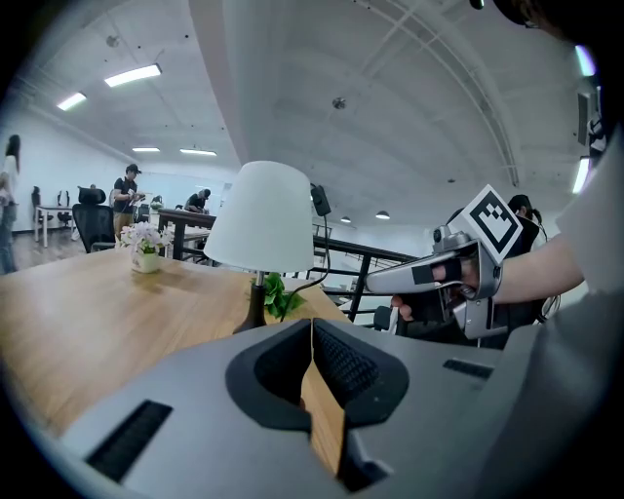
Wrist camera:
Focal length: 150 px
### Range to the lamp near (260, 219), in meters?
approx. 0.213 m

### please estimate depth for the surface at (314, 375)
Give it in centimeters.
approx. 24.4 cm

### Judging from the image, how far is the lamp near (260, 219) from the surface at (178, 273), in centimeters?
approx. 63.3 cm

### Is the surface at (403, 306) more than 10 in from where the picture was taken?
no

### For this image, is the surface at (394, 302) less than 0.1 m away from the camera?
no

